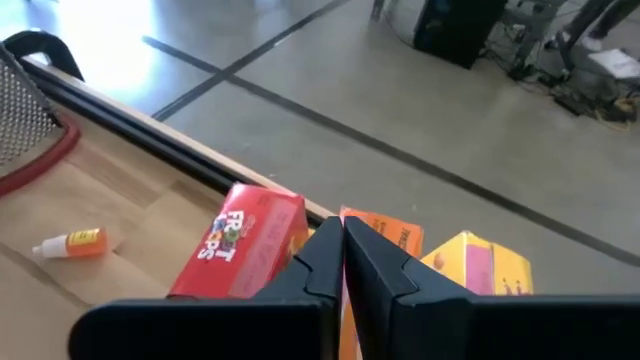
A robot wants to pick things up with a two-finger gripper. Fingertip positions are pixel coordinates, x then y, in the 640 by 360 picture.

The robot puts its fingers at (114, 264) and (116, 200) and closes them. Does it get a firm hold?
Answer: No

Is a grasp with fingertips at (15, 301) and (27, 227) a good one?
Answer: No

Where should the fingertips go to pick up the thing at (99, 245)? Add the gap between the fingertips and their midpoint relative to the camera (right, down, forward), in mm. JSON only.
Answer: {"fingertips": [[72, 270], [75, 229]], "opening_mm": 39, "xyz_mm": [-198, 59, 261]}

